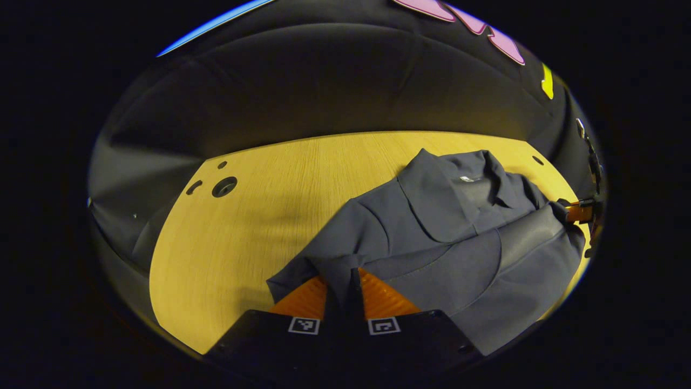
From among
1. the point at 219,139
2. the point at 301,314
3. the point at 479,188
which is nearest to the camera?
the point at 301,314

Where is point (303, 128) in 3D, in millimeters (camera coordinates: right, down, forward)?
(-80, -152, 301)

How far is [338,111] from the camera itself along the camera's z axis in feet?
0.896

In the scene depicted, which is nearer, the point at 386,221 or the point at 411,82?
the point at 386,221

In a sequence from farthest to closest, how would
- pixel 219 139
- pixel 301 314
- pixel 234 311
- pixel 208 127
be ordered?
pixel 219 139 → pixel 208 127 → pixel 234 311 → pixel 301 314

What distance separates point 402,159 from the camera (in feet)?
0.869

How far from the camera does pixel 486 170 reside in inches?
8.74

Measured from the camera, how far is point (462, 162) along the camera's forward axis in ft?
0.764

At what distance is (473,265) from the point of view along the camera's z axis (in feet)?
0.438

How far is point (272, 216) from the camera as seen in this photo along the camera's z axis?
199mm

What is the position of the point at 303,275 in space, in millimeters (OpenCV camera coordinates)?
(-37, 79, 139)

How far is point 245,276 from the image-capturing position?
0.467 ft

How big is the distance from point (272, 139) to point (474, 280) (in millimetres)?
412

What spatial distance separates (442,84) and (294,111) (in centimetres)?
27.5

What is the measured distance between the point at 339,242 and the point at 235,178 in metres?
0.227

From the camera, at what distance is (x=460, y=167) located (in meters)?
0.231

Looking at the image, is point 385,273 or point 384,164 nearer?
point 385,273

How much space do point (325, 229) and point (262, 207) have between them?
0.099 metres

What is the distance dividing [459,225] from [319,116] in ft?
0.960

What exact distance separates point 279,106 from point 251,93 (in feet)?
0.190

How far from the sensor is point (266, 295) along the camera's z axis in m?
0.131

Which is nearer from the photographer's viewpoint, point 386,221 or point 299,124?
point 386,221

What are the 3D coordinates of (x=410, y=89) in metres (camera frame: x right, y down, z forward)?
(0.115, -0.214, 0.230)
